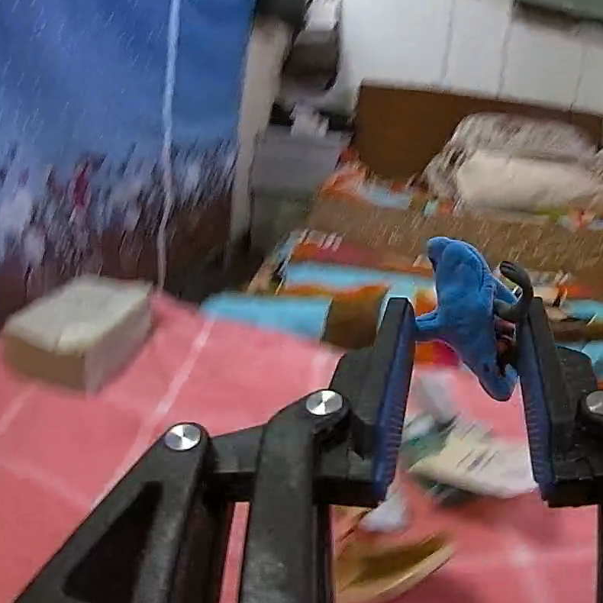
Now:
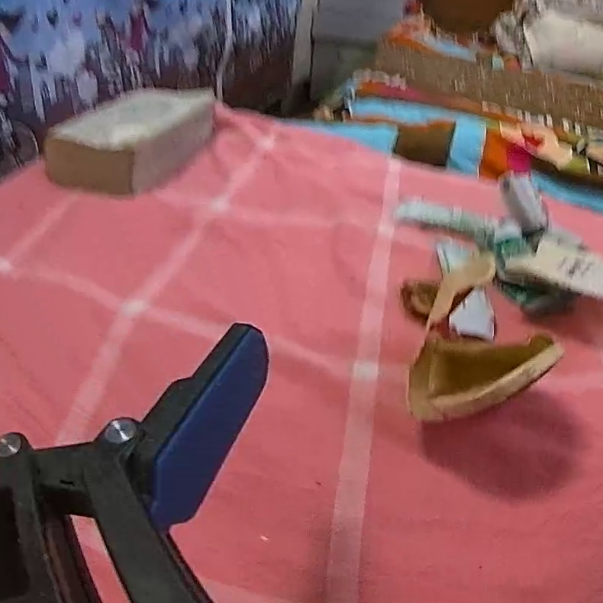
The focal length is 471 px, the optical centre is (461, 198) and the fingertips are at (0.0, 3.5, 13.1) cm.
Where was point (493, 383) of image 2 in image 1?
[397, 580]
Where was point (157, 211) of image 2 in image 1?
[107, 412]
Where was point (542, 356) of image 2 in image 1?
[437, 553]
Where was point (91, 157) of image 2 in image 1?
[44, 358]
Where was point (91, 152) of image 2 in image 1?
[44, 354]
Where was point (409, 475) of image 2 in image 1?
out of view
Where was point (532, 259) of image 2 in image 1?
[438, 456]
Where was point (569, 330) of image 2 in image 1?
[473, 515]
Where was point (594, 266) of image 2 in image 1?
[498, 455]
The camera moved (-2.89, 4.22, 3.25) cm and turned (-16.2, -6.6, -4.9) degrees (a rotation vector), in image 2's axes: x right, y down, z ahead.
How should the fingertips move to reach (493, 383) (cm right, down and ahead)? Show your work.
Same point in image 1: (397, 580)
Lens distortion: too large to triangulate
Estimated depth ≈ 13.6 cm
Right of the camera ≈ 1.0 cm
Down from the camera ≈ 5.7 cm
From the fingertips = (right, down, depth) - fingertips = (1.0, 5.7, 13.6) - (0.0, 3.5, 13.1) = (1.0, 2.2, 0.5) cm
Between the fingers? no
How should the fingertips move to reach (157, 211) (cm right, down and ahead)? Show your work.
Same point in image 1: (107, 412)
Lens distortion: too large to triangulate
Estimated depth ≈ 23.3 cm
Right of the camera ≈ -17.7 cm
Down from the camera ≈ 0.8 cm
From the fingertips = (right, down, depth) - fingertips = (-17.7, 0.8, 23.3) - (0.0, 3.5, 13.1) = (-17.7, -2.7, 10.2) cm
Between the fingers? no
